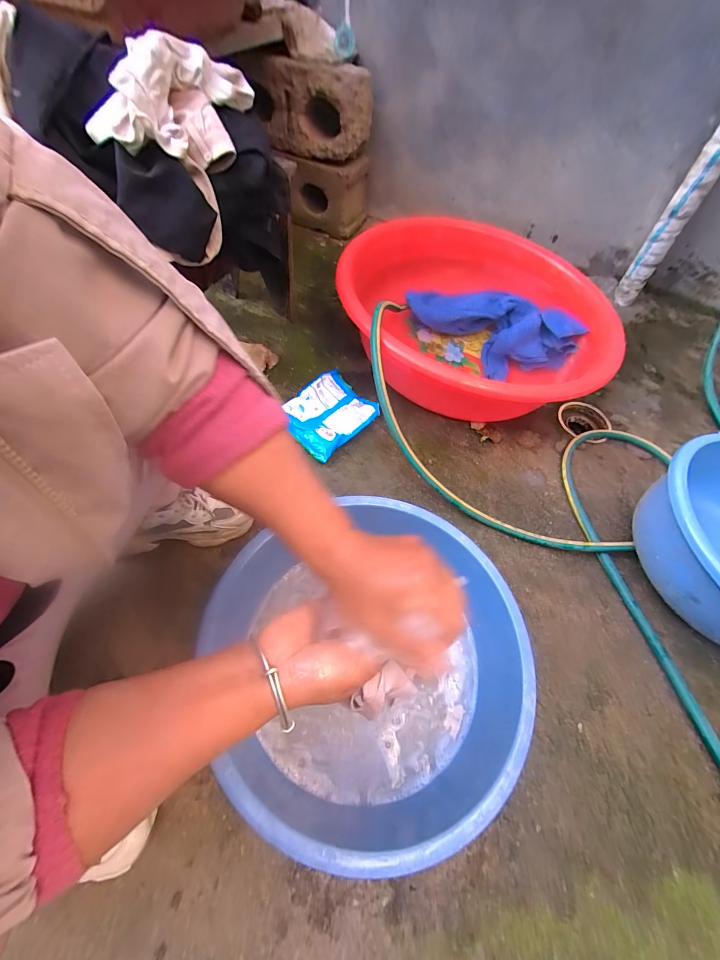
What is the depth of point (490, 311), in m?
0.785
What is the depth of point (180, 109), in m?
0.382
